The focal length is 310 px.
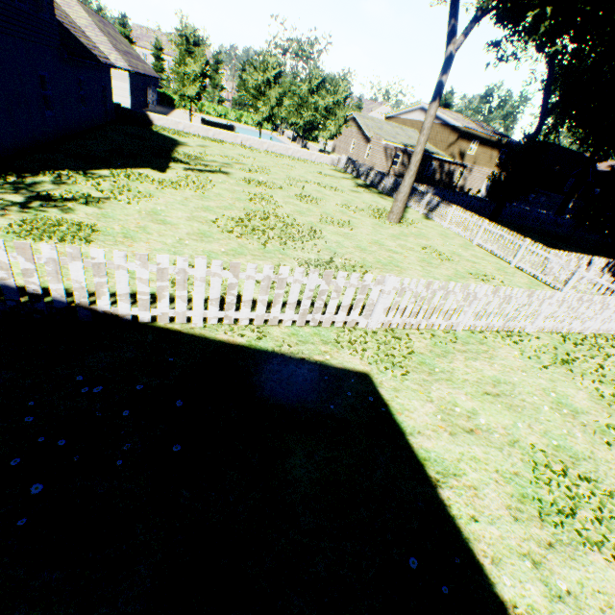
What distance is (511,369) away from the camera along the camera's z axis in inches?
261

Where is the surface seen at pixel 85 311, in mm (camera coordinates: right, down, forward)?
(-3411, 66, 4715)

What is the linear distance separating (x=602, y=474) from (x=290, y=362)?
16.7 ft

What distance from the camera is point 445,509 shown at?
3.64 meters

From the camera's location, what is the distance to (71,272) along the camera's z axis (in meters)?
4.34

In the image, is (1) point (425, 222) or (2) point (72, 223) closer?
(2) point (72, 223)

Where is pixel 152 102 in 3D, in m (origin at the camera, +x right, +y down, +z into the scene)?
(-19.45, -25.71, 38.53)

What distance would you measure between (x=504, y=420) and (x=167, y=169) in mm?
15911

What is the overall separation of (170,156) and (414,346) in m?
17.1

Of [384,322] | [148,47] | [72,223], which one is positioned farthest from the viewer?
[148,47]

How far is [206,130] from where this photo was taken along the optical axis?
27.6 m

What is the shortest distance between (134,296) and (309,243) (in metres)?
6.03

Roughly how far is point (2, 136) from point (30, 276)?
10.6 metres

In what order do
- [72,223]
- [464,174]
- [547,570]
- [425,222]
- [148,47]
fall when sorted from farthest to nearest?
1. [148,47]
2. [464,174]
3. [425,222]
4. [72,223]
5. [547,570]

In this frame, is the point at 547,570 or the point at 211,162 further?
the point at 211,162

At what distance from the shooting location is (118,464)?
317 cm

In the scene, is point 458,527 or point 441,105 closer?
point 458,527

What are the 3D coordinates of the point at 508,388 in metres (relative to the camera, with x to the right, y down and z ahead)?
(3.93, 1.58, 6.00)

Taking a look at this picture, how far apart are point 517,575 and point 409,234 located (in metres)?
13.3

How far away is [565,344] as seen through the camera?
8.32 meters

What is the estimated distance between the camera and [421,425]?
4.68 meters

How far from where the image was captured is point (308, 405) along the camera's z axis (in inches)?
177

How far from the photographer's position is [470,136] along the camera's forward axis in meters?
37.8
